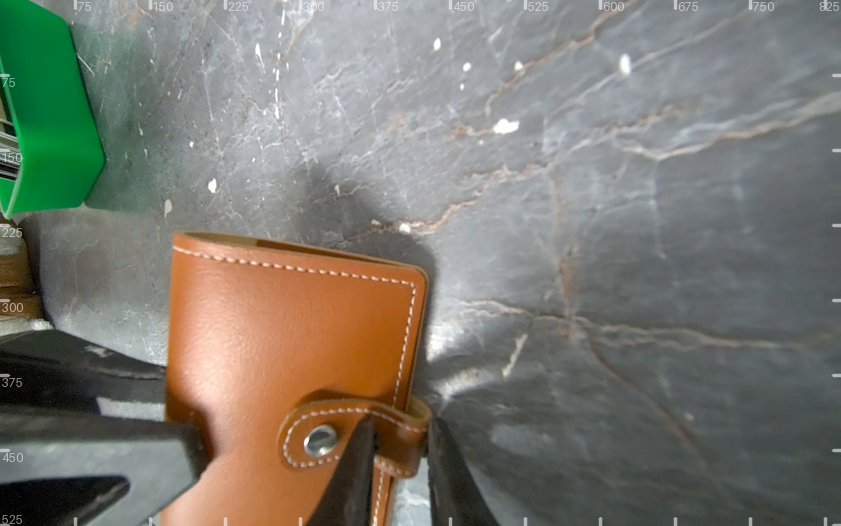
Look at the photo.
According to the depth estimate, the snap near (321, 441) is 3 in from the camera.
